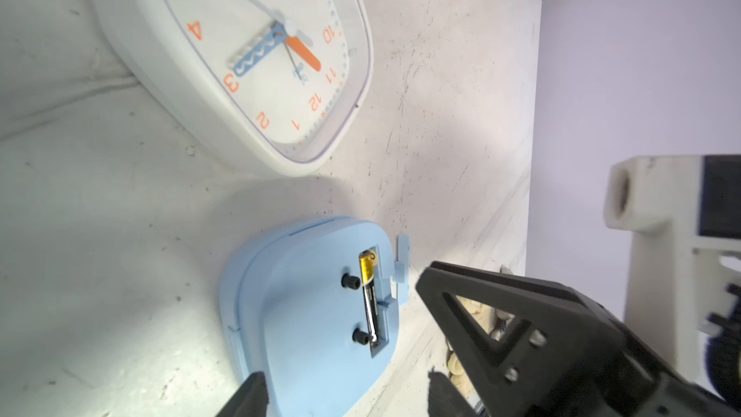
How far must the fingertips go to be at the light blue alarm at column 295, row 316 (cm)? ~3.5 centimetres
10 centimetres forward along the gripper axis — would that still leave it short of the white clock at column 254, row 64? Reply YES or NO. NO
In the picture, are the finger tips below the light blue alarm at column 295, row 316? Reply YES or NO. YES
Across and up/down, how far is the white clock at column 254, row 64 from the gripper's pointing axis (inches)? 1.4 inches left / 3.7 inches up
